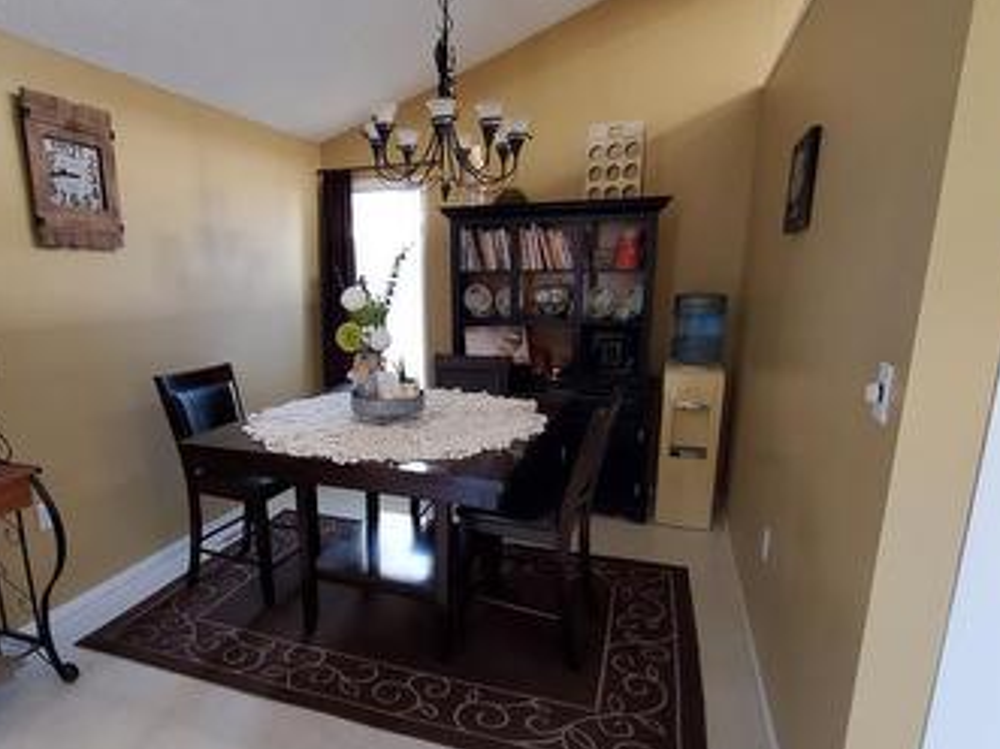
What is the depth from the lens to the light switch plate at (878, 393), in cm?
115.6
